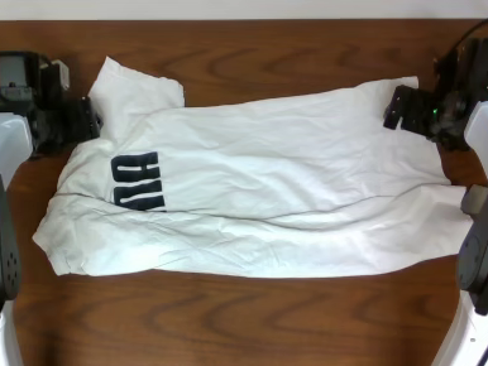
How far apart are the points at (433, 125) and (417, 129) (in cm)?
3.2
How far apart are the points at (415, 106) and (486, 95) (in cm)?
18.6
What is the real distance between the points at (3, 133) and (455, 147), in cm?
67.1
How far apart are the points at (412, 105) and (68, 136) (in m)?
0.53
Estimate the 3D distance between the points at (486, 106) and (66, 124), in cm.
56.8
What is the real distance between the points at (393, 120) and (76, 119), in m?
0.50
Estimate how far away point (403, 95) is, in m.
0.90
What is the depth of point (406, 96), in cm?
89.8
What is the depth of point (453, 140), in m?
0.89
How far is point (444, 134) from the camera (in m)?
0.84
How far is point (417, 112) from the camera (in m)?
0.88
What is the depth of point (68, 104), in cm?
88.5
